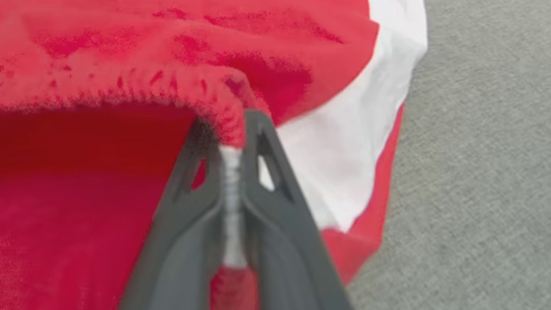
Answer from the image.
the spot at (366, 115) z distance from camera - 0.166 m.
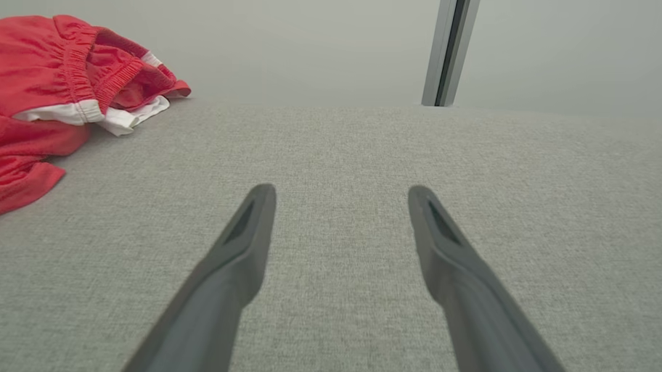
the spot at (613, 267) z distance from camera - 0.208 m.
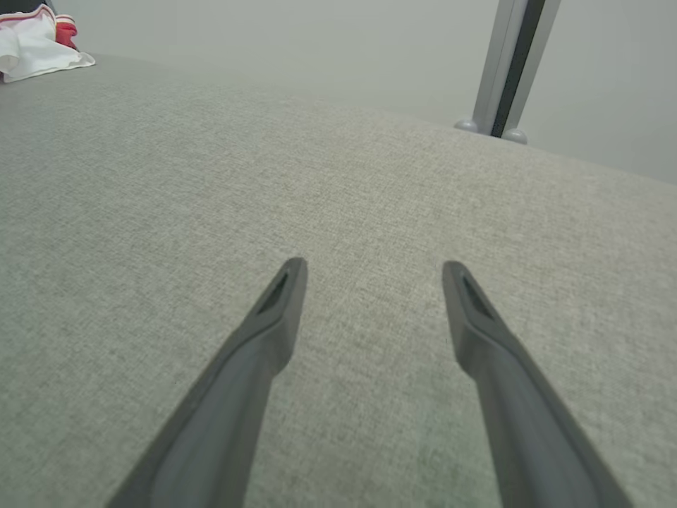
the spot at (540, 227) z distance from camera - 0.169 m.
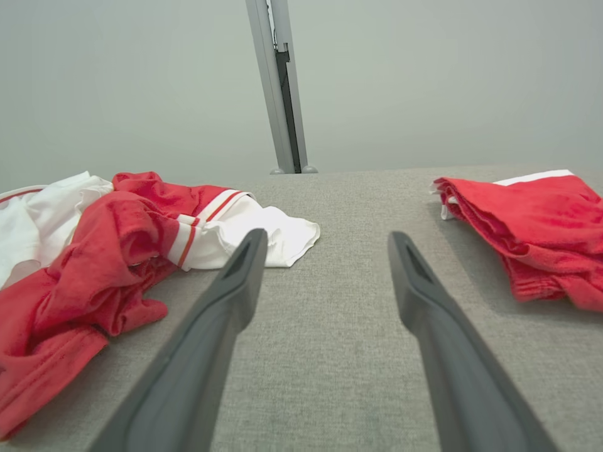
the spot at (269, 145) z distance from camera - 0.706 m.
